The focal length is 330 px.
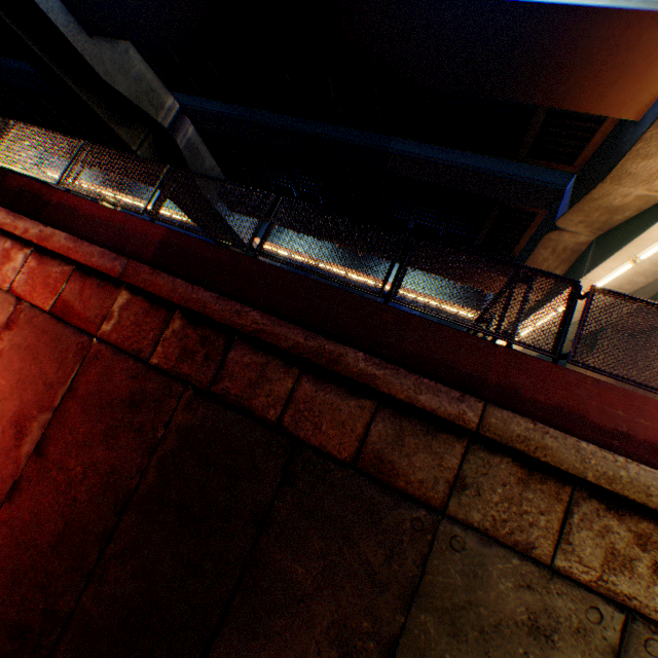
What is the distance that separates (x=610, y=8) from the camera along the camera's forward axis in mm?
5953

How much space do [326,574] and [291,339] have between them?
3.04 m

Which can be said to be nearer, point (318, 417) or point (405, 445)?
point (405, 445)

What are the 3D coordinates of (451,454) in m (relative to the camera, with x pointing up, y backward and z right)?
(-1.59, -4.16, 1.55)

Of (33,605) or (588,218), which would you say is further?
(588,218)

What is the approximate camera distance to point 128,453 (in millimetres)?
5055

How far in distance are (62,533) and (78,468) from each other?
0.91 m

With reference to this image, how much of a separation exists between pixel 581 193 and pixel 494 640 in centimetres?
1080

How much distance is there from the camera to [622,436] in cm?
403

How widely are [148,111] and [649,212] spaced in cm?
1916

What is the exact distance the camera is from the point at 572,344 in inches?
174

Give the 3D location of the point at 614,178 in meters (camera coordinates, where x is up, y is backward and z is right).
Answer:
(3.67, -8.02, 6.96)

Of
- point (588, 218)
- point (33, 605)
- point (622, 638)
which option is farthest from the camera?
point (588, 218)

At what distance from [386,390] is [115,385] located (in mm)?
4367

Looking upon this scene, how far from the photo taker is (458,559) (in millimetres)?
3895

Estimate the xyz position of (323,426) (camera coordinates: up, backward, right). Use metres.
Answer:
(-1.34, -4.55, -0.08)

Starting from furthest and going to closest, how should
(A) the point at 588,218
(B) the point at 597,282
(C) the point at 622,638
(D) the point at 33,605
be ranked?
(B) the point at 597,282
(A) the point at 588,218
(D) the point at 33,605
(C) the point at 622,638

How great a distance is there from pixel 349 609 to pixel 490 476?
2358 millimetres

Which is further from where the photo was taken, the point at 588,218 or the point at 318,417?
the point at 588,218

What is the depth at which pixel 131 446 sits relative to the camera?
5.08 meters

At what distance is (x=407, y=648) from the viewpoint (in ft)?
12.4

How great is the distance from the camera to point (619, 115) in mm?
7484

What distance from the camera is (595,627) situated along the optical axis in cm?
353
